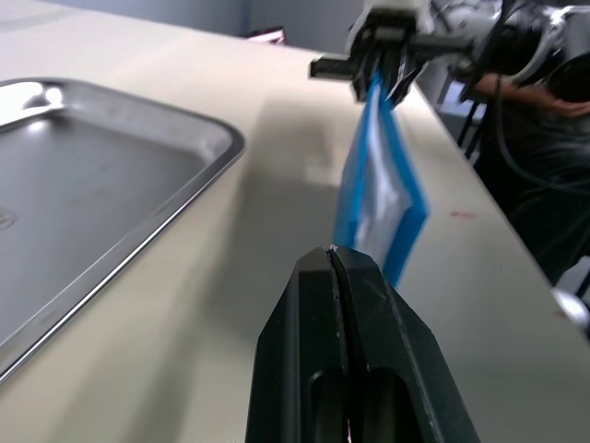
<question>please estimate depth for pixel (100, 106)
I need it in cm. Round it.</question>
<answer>31 cm</answer>
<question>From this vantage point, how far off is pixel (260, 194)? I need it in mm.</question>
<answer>263 mm</answer>
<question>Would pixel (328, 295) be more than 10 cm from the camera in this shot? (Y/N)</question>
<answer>N</answer>
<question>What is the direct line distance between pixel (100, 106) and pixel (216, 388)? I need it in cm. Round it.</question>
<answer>27 cm</answer>
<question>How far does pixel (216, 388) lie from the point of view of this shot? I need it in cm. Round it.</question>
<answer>15 cm</answer>
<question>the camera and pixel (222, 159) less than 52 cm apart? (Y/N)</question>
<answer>Y</answer>
